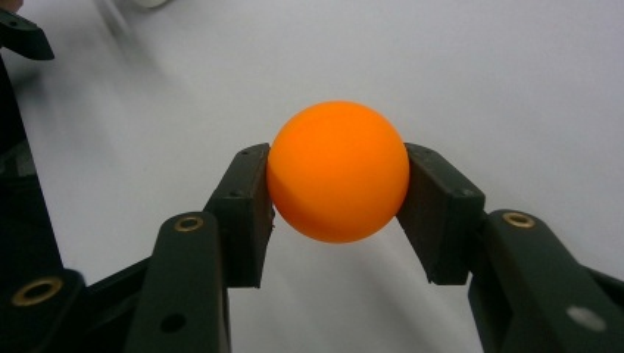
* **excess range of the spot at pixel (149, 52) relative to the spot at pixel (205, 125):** 0.056 m
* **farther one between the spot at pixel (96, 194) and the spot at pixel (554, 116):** the spot at pixel (96, 194)
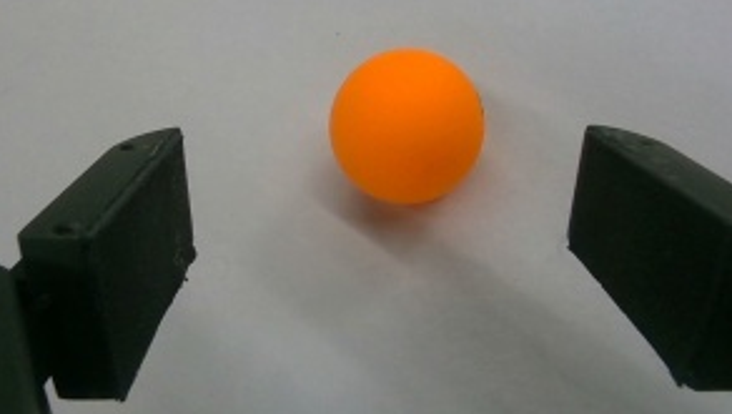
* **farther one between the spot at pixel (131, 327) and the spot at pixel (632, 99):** the spot at pixel (632, 99)
